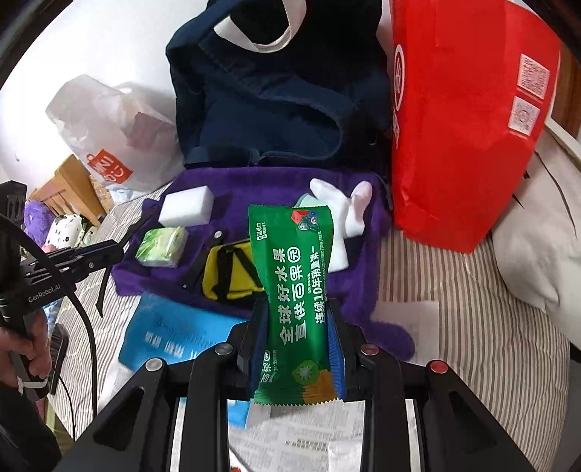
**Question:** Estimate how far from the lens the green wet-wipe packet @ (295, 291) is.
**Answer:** 118 mm

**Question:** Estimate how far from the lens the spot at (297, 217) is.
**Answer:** 143 mm

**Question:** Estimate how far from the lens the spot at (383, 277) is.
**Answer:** 231 mm

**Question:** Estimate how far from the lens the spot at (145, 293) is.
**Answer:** 206 mm

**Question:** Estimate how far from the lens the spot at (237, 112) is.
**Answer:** 354 mm

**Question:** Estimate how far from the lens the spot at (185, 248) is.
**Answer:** 302 mm

